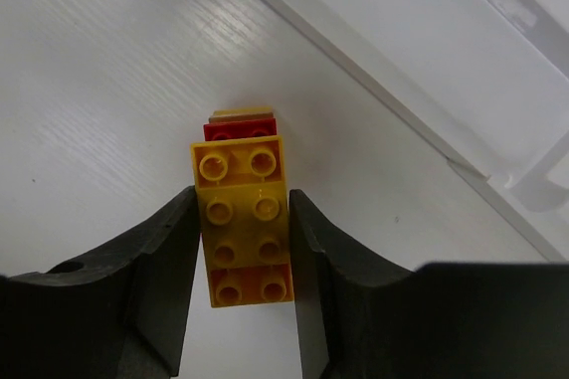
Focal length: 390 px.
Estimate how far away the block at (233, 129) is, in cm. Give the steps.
Actual size ≈ 2.8 cm
Opposite edges: (204, 132), (275, 126)
Size in pixels = sqrt((275 - 204)^2 + (132 - 126)^2) = 71 px
Depth = focal length * actual size / size in pixels = 390 * 2.8 / 71 = 15.4 cm
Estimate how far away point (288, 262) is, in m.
0.14
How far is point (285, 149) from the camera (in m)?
0.24
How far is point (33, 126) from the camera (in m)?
0.23
